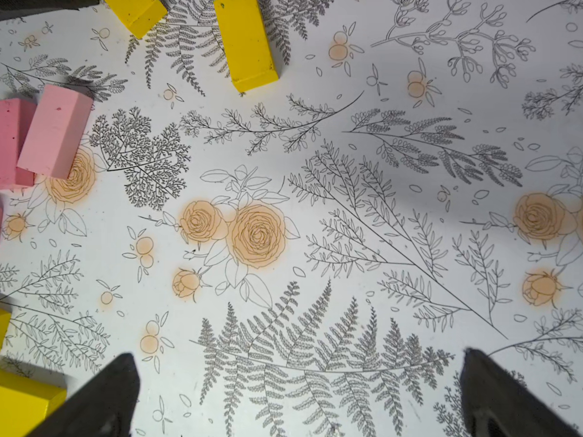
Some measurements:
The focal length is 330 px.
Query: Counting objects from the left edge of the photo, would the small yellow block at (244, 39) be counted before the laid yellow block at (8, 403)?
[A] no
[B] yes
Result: A
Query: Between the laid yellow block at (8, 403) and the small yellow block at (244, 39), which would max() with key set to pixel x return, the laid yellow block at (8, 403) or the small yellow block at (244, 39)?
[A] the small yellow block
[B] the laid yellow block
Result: A
